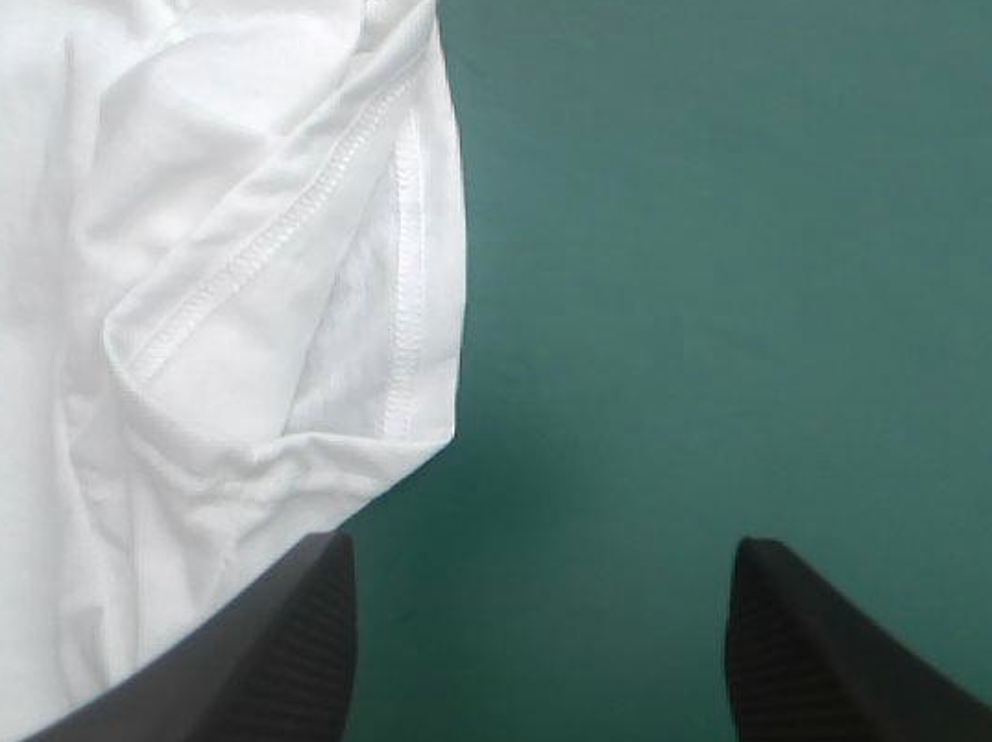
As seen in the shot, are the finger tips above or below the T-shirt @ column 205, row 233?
below
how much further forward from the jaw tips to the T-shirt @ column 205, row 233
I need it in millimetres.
136mm
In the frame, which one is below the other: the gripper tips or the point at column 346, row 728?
the point at column 346, row 728
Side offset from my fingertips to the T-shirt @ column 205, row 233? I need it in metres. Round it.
0.09m left
